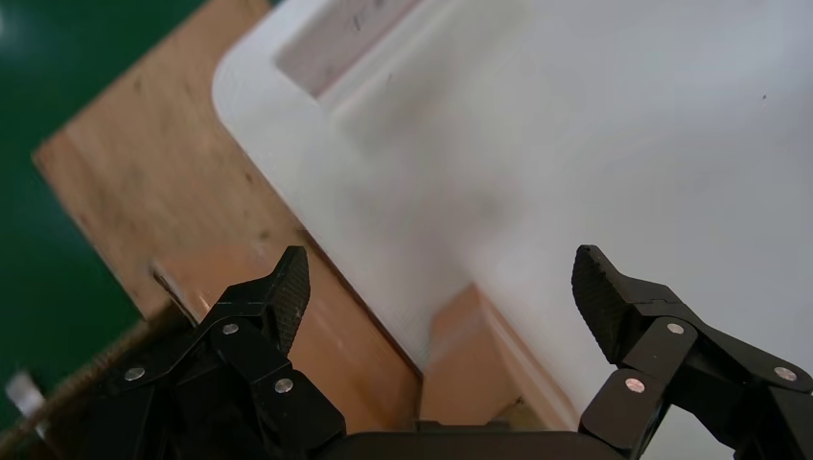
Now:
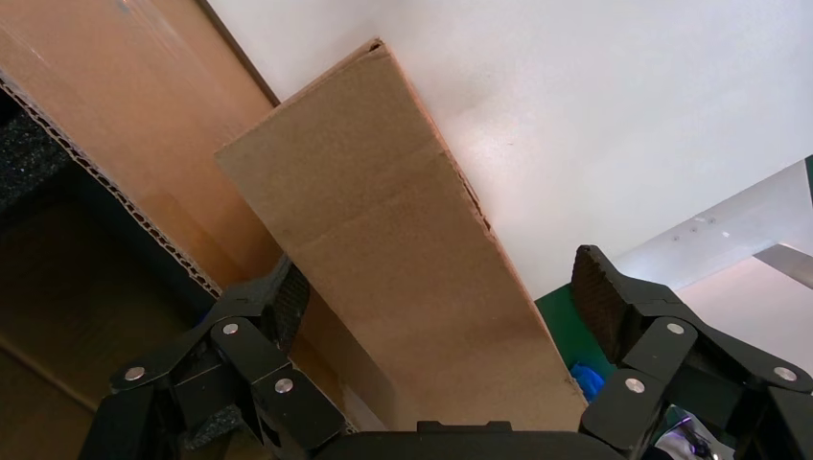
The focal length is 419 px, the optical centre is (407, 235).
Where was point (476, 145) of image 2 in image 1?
[549, 341]
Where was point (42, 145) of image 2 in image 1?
hidden
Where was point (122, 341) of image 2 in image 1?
out of view
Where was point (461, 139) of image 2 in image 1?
[535, 338]
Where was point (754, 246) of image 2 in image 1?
out of view
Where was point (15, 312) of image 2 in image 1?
out of view
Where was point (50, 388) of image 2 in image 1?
out of view
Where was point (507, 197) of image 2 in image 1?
[587, 385]
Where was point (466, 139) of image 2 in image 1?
[539, 337]
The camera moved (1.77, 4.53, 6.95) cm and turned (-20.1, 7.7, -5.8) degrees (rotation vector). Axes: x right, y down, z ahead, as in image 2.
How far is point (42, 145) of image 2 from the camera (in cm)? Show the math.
In image 1: hidden, so can't triangulate
Estimated depth ≈ 29.0 cm
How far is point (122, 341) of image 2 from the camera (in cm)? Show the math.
In image 1: out of view, so can't triangulate
Estimated depth ≈ 41.2 cm
